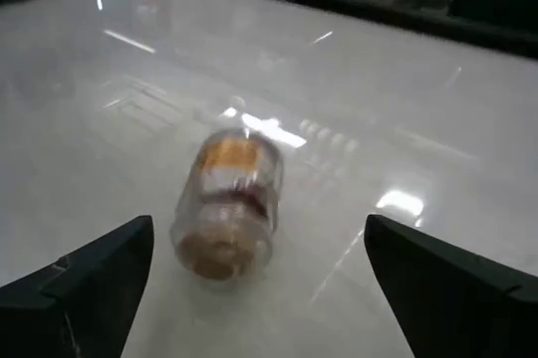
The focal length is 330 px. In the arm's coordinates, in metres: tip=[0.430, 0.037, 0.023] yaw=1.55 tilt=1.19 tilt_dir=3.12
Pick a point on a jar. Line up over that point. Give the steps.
Jar: pixel (229, 203)
Spot straight below the gripper: (261, 288)
Error right in the image ~ -0.013 m
Error up in the image ~ 0.011 m
Image right, in the arm's axes = (cos(yaw), sin(yaw)) = (cos(1.55), sin(1.55)) = (0.021, 1.000)
Image up, in the arm's axes = (-sin(yaw), cos(yaw)) = (-1.000, 0.021)
Move = error right * image right + error up * image up = -0.013 * (0.021, 1.000) + 0.011 * (-1.000, 0.021) = (-0.011, -0.013) m
New position = tip + move = (0.430, 0.037) + (-0.011, -0.013) = (0.419, 0.024) m
Length of the move = sqrt((-0.011)**2 + (-0.013)**2) = 0.017 m
Lined up to begin with (within 0.02 m)? 0.017 < 0.02, so yes
